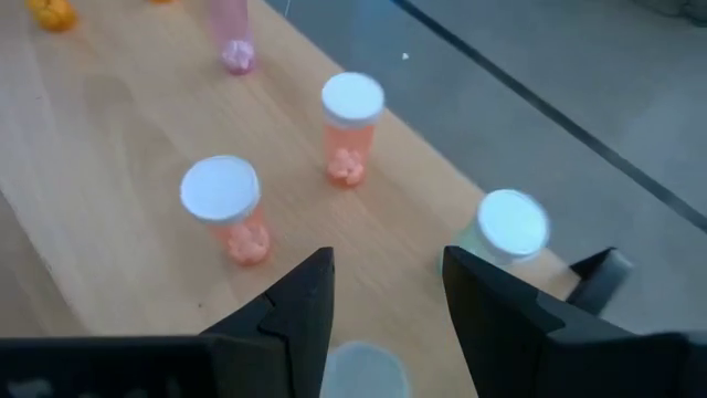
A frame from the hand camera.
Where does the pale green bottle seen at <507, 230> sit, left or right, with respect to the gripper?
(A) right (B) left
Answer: (A)
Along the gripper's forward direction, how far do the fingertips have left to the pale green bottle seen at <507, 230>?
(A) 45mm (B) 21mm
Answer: (B)
